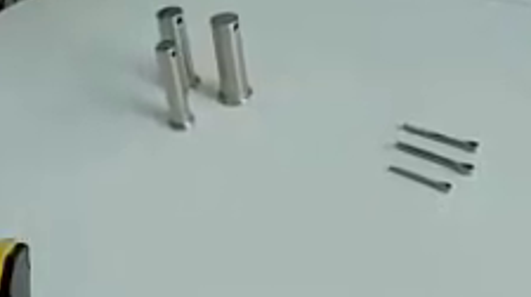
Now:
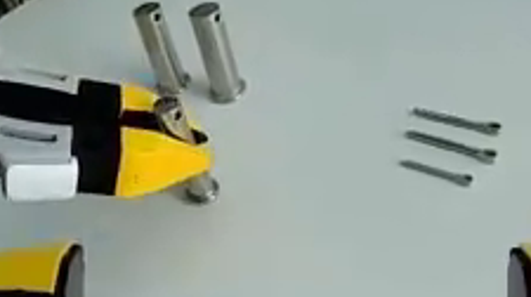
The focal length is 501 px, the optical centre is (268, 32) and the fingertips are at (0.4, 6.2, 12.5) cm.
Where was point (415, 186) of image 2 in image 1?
[400, 194]
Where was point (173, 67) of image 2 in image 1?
[187, 69]
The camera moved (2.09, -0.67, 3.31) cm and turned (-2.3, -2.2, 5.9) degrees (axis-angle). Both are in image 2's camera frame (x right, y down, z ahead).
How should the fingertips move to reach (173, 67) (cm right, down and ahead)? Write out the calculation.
Same point in image 1: (187, 69)
Lens distortion: small
Without the rotation = (187, 69) rotated by (2.3, 2.2, -5.9) degrees = (210, 56)
Shift in x = 210 − 173 = 37 px
Pixels from centre = 210 − 268 = -58 px
Depth = (focal length × move right − pixels from centre × move ahead) ÷ shift = (501 × 2.09 − (-58) × 3.31) ÷ 37 = (1047.09 − (-191.98)) ÷ 37 = 1239.07 ÷ 37 = 33.5 cm
Right of the camera = (x − centre x) × depth ÷ focal length = (173 − 268) × 33.5 ÷ 501 = -6.4 cm
Down from the camera = (y − centre y) × depth ÷ focal length = (67 − 32) × 33.5 ÷ 501 = 2.3 cm
Offset = (right, down, depth) − fingertips = (-6.4, 2.3, 33.5) − (0.4, 6.2, 12.5) = (-6.8, -3.9, 21.0) cm
Would closing now pinch that exact spot? no
